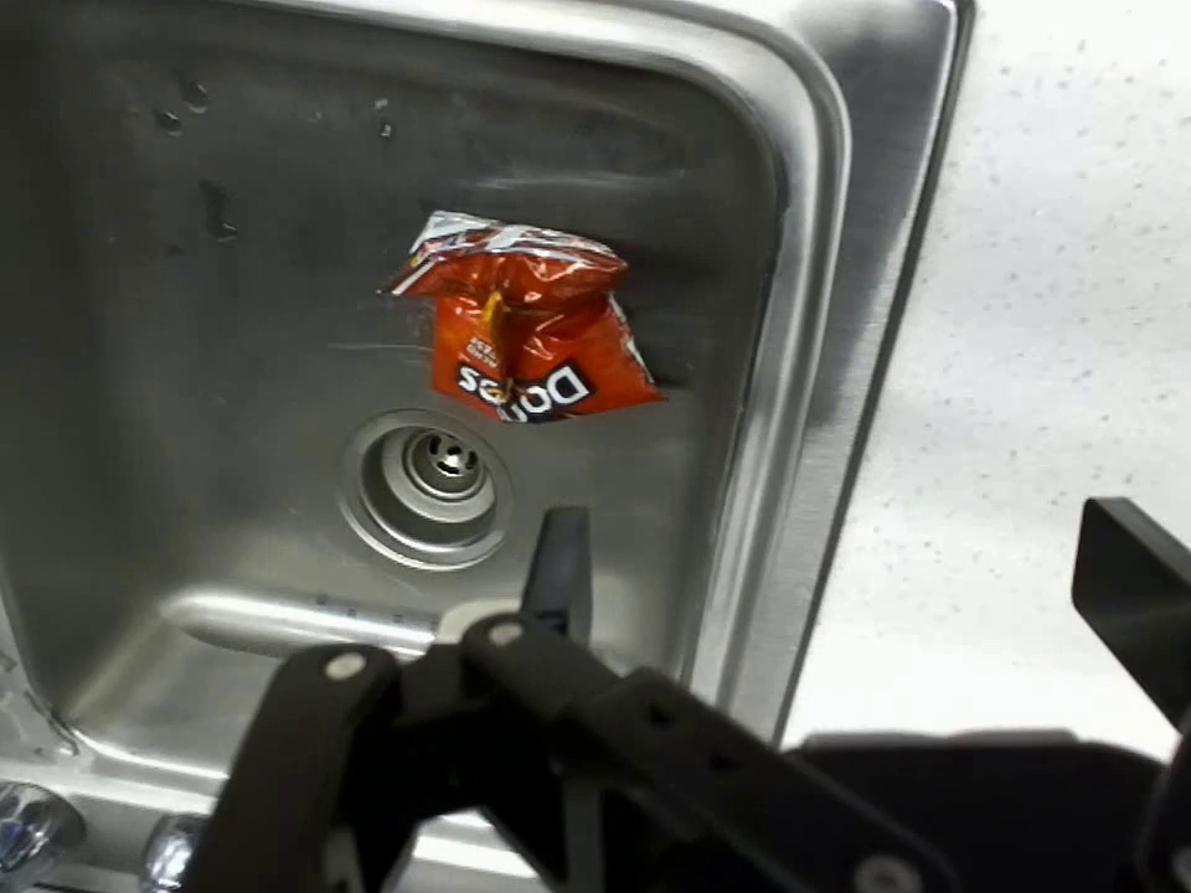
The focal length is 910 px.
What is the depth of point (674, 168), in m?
0.45
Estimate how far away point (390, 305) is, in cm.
50.6
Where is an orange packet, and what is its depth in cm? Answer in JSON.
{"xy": [536, 329], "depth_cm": 45.2}
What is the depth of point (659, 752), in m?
0.09
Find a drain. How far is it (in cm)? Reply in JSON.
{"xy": [427, 490], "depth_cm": 60.5}
